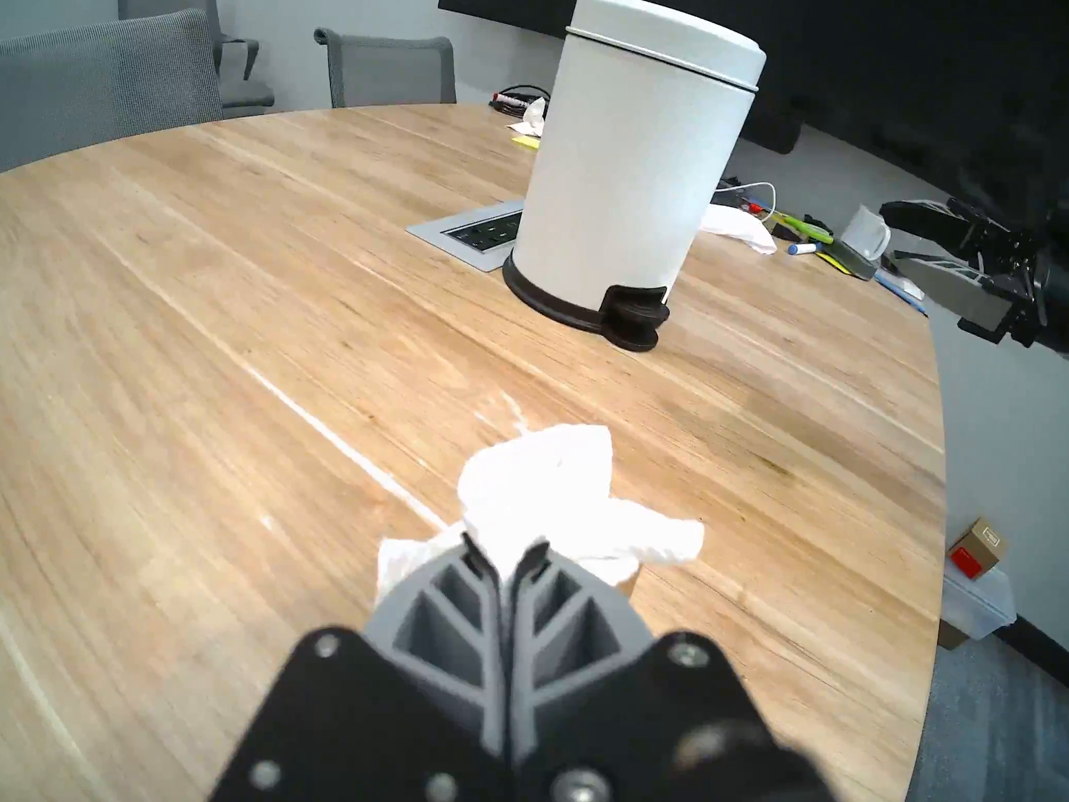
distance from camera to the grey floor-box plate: 23.1 in
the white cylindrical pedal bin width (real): 6.2 in
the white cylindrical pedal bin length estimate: 10.4 in
